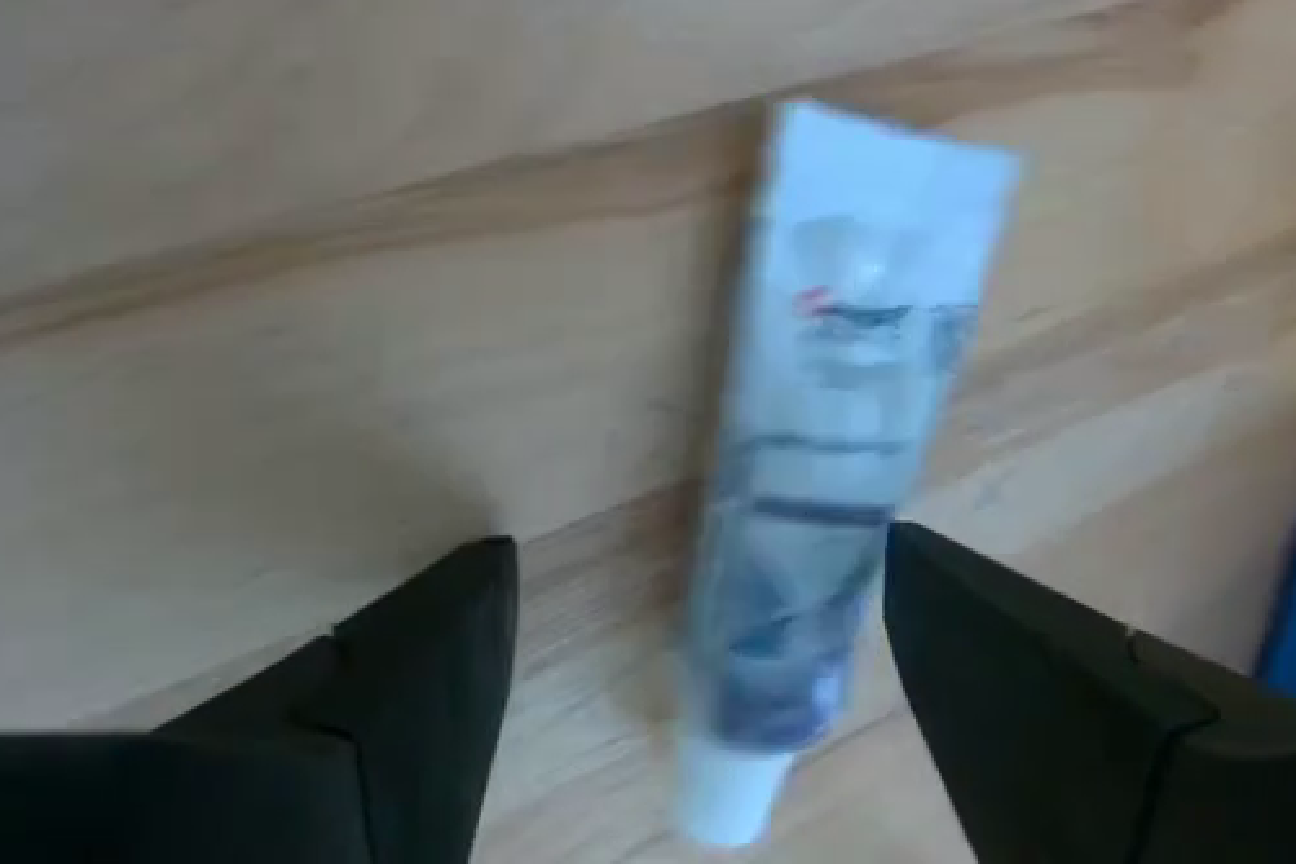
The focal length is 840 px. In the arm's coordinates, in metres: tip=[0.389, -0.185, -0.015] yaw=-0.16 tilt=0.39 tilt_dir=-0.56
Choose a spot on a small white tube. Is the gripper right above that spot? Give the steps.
Small white tube: pixel (829, 451)
Spot straight below the gripper: (689, 553)
Offset right in the picture ≈ 0.012 m
Offset up in the picture ≈ 0.018 m
Picture right, in the arm's axes = (cos(yaw), sin(yaw)) = (cos(-0.16), sin(-0.16)) = (0.987, -0.159)
Picture up, in the arm's axes = (-sin(yaw), cos(yaw)) = (0.159, 0.987)
Move = offset right · picture right + offset up · picture up = 0.012 · (0.987, -0.159) + 0.018 · (0.159, 0.987) = (0.015, 0.016) m
Target = tip + move = (0.389, -0.185) + (0.015, 0.016) = (0.404, -0.169) m
Distance to move = √(0.015² + 0.016²) = 0.022 m
Lined up (within 0.02 m)? 0.022 ≥ 0.02, so no
